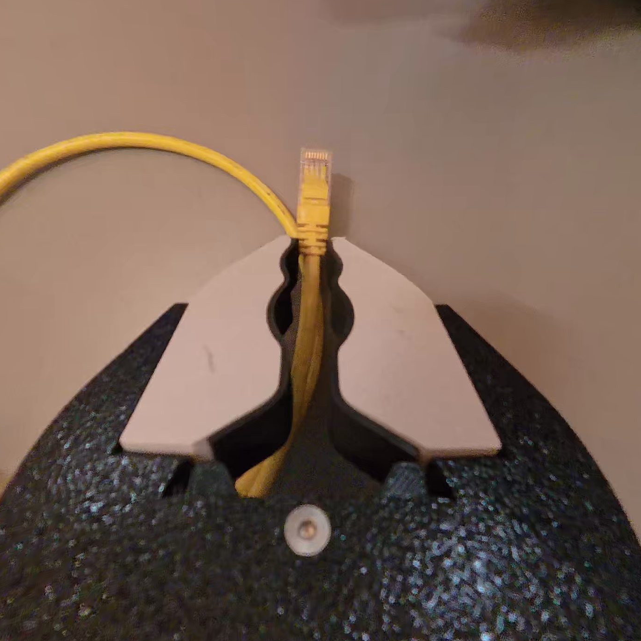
[request] When you look at this picture and think about how far things are from the camera, which would you say is nearer, pixel (141, 357) or pixel (157, 91)?
[reply] pixel (141, 357)
[request] Could you estimate how far pixel (374, 349) is from the camera (cm)? Just the number.
[reply] 8.4
[request] Could you check which is nearer to the camera, pixel (277, 524) or pixel (268, 431)?
[reply] pixel (277, 524)
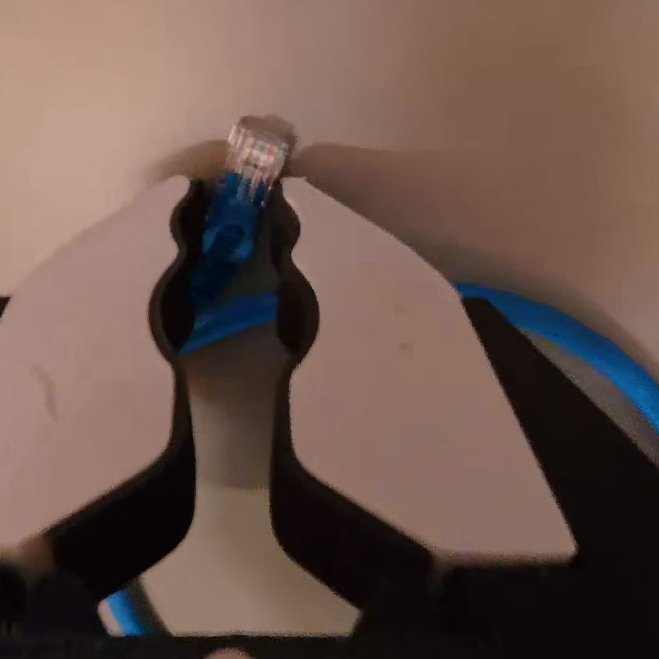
[request] When you look at this picture and think about how far things are from the camera, which would you say is nearer, pixel (106, 583) or pixel (569, 121)?
[reply] pixel (106, 583)
[request] Could you estimate how far pixel (365, 252) is from the camera (cm)? Just the number.
[reply] 10.5
[request] Could you check which is nearer to the camera, pixel (276, 202) or pixel (607, 593)?
[reply] pixel (607, 593)
